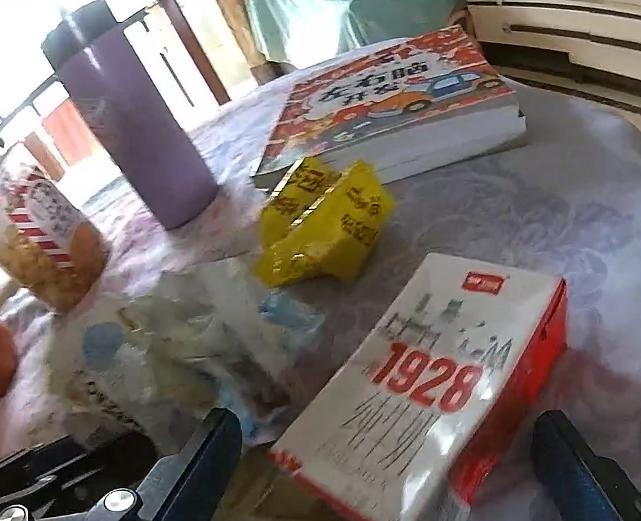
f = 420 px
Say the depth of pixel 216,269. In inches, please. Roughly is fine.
I'd estimate 5 in.

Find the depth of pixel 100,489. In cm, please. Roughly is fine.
13 cm, roughly.

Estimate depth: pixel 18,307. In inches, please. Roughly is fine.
16 in or so.

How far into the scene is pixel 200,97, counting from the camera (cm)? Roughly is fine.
297 cm.

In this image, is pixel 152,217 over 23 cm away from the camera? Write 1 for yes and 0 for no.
1

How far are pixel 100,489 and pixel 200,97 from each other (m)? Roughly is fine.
3.25 m or so.

